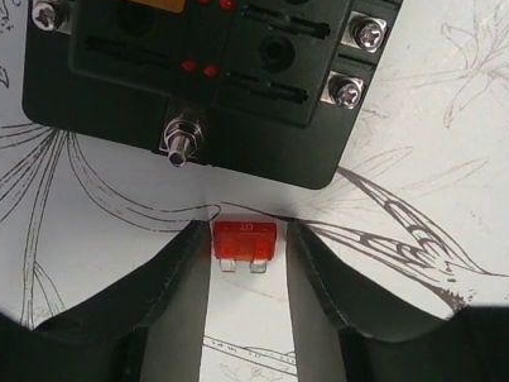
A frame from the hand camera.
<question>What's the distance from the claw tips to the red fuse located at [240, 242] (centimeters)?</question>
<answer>0.5 centimeters.</answer>
